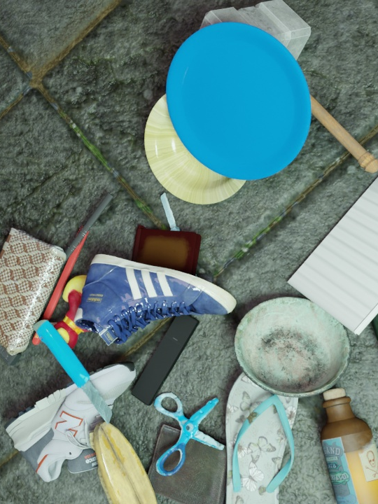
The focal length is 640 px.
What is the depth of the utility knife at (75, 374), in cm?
93.5
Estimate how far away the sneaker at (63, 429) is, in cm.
97.1
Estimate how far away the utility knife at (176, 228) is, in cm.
101.5
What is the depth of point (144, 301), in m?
0.895
